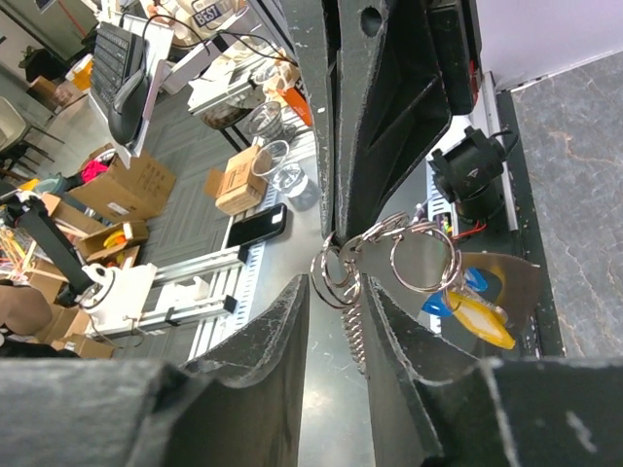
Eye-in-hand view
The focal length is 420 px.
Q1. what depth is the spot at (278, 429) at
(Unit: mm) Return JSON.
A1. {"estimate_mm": 68}

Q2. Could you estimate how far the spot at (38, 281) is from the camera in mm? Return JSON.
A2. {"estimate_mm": 2685}

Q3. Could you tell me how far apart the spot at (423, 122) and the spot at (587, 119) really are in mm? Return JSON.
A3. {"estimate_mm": 558}

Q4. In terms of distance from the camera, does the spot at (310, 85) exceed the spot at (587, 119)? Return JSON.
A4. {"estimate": false}

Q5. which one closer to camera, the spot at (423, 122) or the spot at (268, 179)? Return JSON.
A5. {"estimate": "spot at (423, 122)"}

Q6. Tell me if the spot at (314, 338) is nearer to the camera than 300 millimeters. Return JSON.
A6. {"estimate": false}

